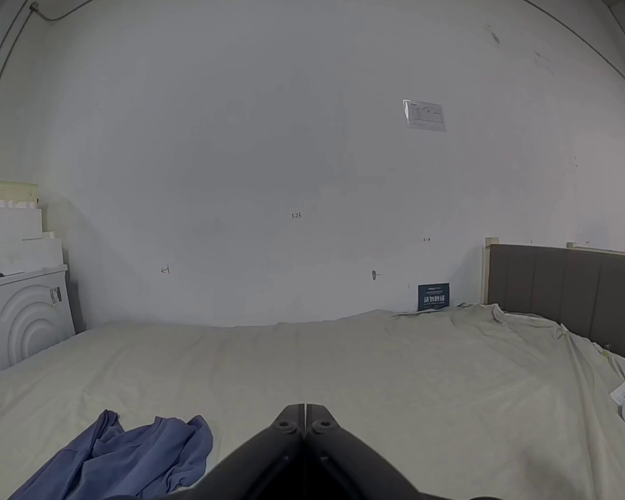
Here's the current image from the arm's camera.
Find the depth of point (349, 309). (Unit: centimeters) 120.6 cm
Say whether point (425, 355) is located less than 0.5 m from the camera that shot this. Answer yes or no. no
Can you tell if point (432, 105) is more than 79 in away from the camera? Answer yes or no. no
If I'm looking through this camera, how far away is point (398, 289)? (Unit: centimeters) 121.7 cm
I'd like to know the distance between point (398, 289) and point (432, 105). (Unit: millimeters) 978 mm
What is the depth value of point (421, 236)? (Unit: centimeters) 122.1 cm
